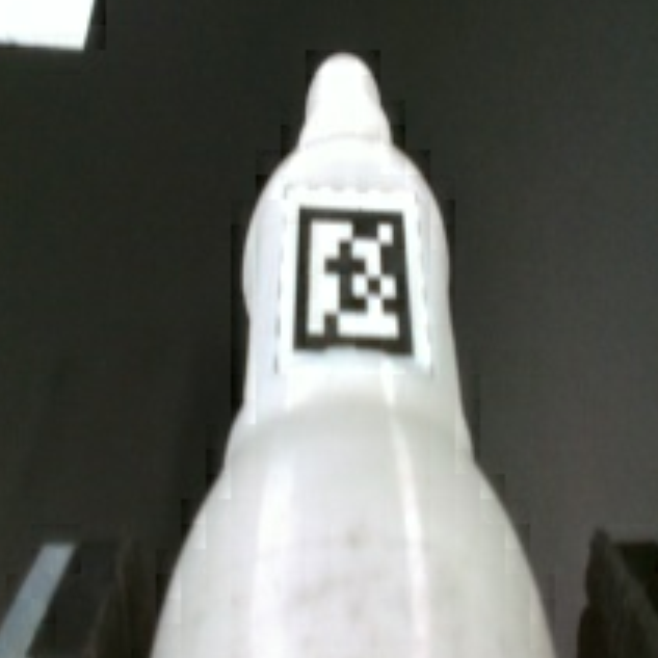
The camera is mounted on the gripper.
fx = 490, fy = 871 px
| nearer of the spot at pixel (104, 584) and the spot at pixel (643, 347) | the spot at pixel (104, 584) |
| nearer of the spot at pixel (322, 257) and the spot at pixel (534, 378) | the spot at pixel (322, 257) |
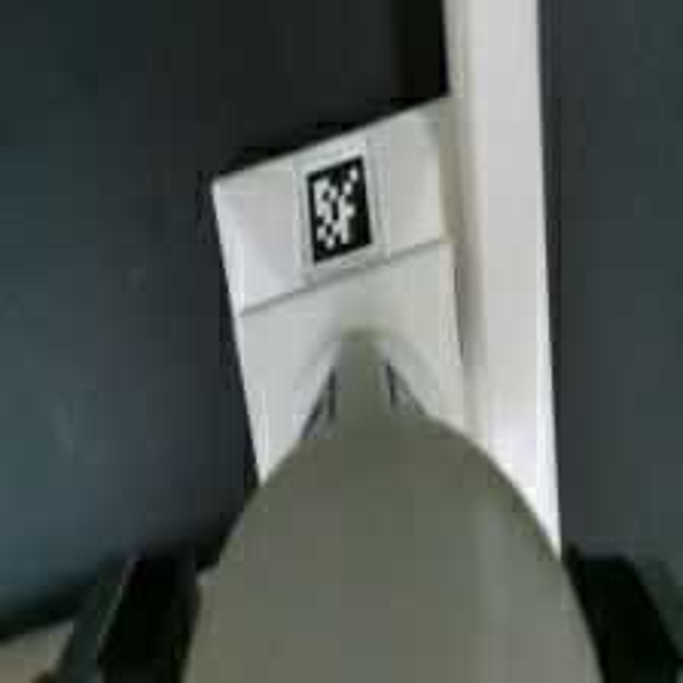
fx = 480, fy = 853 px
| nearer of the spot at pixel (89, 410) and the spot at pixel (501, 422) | the spot at pixel (501, 422) |
